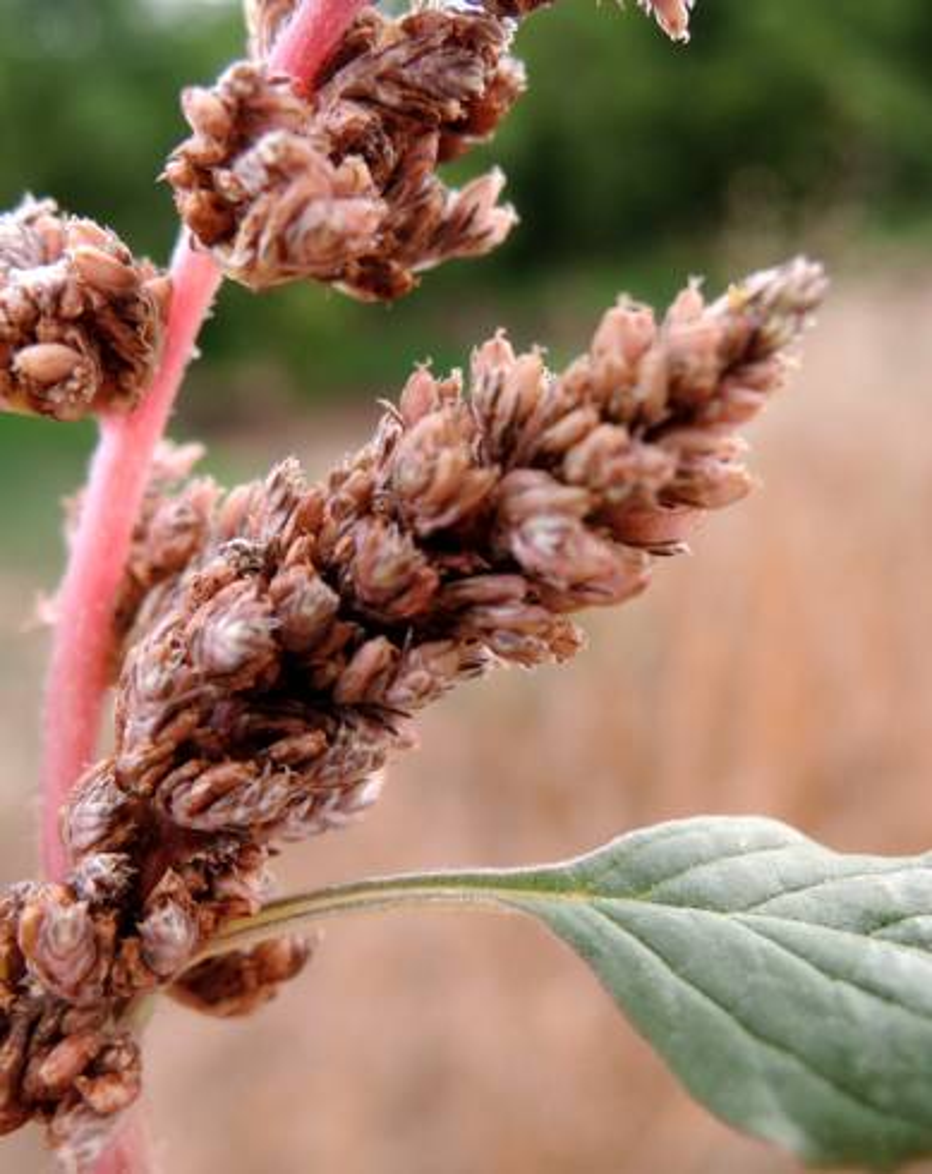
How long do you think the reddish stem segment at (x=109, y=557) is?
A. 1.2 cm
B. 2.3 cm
B. 2.3 cm
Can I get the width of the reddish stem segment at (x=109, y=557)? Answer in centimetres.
0.2 cm
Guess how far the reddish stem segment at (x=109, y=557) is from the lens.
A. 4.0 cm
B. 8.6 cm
B. 8.6 cm
